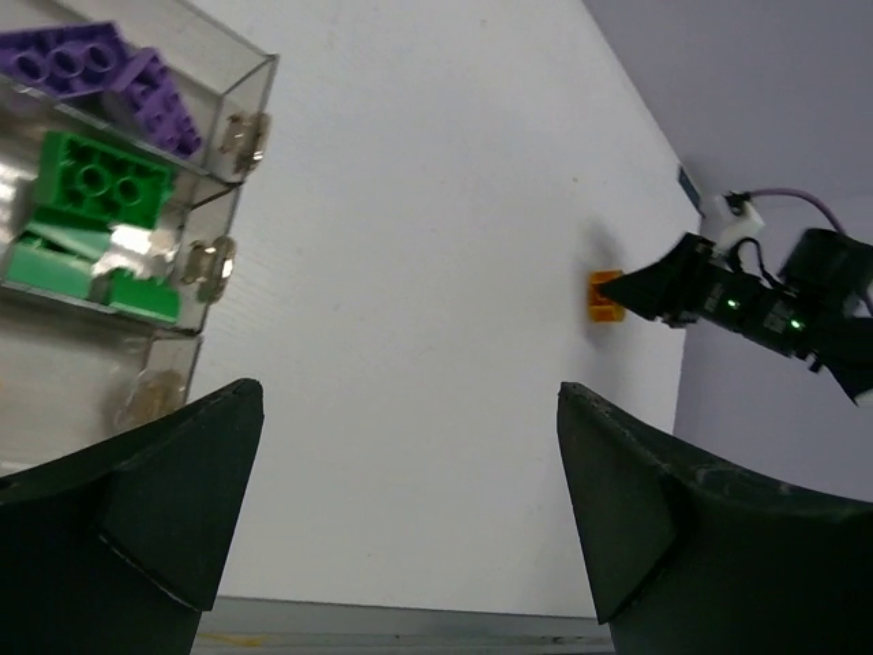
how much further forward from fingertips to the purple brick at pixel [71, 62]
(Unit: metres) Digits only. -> 0.185
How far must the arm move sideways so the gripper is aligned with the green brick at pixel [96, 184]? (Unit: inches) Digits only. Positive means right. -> -5.7
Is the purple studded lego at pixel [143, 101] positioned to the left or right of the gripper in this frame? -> left
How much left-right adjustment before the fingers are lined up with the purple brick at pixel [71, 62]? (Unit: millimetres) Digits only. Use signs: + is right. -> -170
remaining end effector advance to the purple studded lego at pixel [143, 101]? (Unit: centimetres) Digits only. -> 17.0
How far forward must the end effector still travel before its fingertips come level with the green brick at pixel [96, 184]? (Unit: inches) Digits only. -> 4.8
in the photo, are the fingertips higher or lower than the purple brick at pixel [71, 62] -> lower
